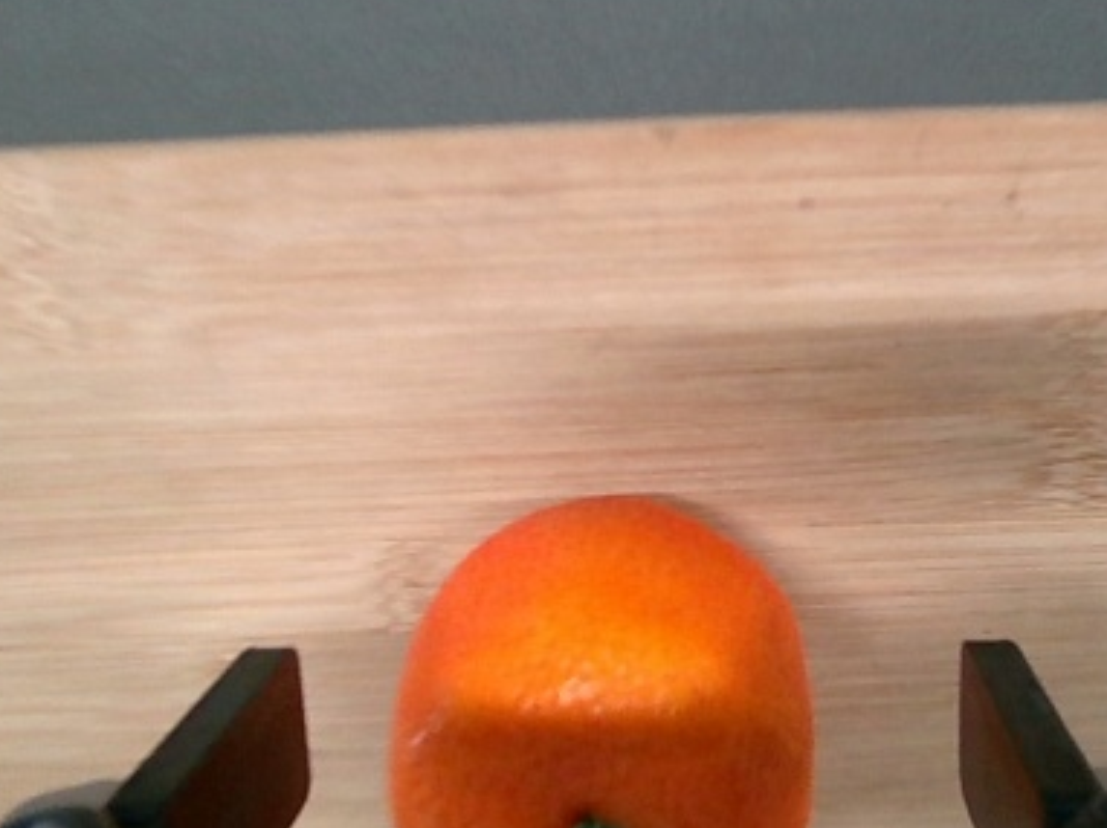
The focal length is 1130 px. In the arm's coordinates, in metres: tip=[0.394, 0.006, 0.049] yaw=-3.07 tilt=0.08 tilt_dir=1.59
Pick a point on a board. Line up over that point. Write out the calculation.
Board: pixel (1030, 374)
Going straight down, the gripper lands at: (636, 717)
Error right in the image ≈ 0.068 m
Error up in the image ≈ 0.040 m
Image right, in the arm's axes = (cos(yaw), sin(yaw)) = (cos(-3.07), sin(-3.07)) = (-0.997, -0.072)
Image up, in the arm's axes = (-sin(yaw), cos(yaw)) = (0.072, -0.997)
Move = error right * image right + error up * image up = 0.068 * (-0.997, -0.072) + 0.040 * (0.072, -0.997) = (-0.065, -0.045) m
New position = tip + move = (0.394, 0.006) + (-0.065, -0.045) = (0.329, -0.039) m
Length of the move = sqrt((-0.065)^2 + (-0.045)^2) = 0.079 m
Lined up already (within 0.02 m)? 0.079 >= 0.02, so no
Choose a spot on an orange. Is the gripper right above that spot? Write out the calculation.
Orange: pixel (604, 716)
Going straight down, the gripper lands at: (636, 717)
Error right in the image ≈ -0.004 m
Error up in the image ≈ 0.004 m
Image right, in the arm's axes = (cos(yaw), sin(yaw)) = (cos(-3.07), sin(-3.07)) = (-0.997, -0.072)
Image up, in the arm's axes = (-sin(yaw), cos(yaw)) = (0.072, -0.997)
Move = error right * image right + error up * image up = -0.004 * (-0.997, -0.072) + 0.004 * (0.072, -0.997) = (0.004, -0.004) m
New position = tip + move = (0.394, 0.006) + (0.004, -0.004) = (0.398, 0.002) m
Length of the move = sqrt(0.004^2 + (-0.004)^2) = 0.006 m
Lined up (within 0.02 m)? 0.006 < 0.02, so yes
